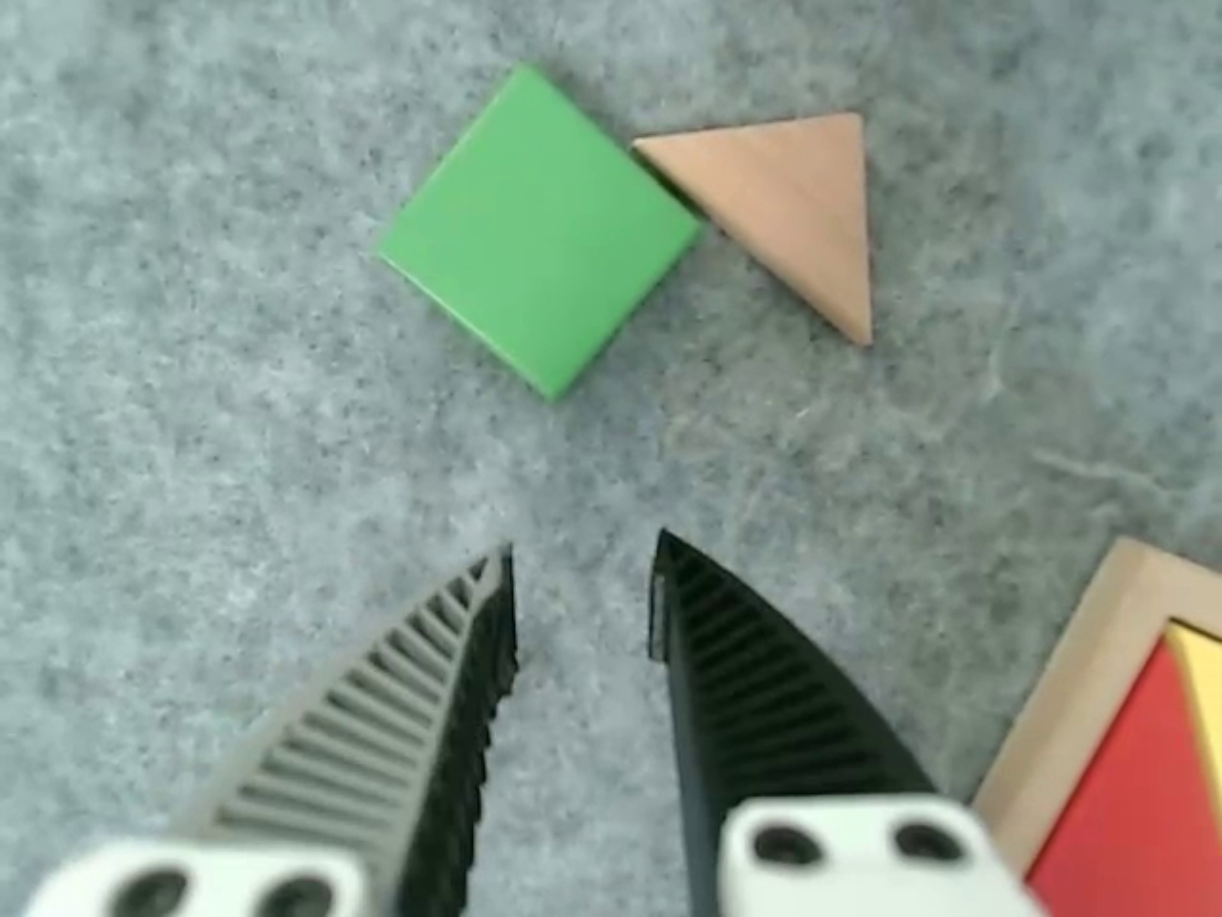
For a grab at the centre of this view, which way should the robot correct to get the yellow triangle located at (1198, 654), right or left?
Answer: Right
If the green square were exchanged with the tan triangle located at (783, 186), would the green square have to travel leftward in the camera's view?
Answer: No
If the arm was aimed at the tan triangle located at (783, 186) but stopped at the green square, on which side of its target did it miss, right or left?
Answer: Left
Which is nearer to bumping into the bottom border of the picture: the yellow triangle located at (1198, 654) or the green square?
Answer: The yellow triangle
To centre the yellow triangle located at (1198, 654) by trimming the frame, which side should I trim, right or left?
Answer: Left
